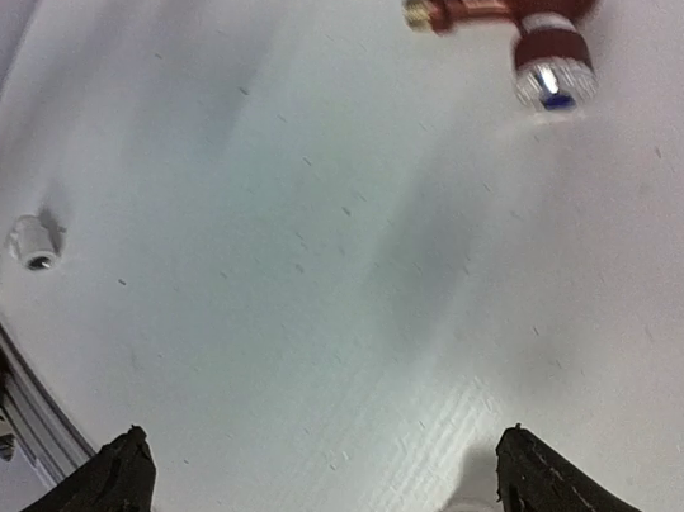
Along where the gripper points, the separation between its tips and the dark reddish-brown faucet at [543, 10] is 134 mm.
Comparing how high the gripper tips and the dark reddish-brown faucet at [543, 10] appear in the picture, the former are lower.
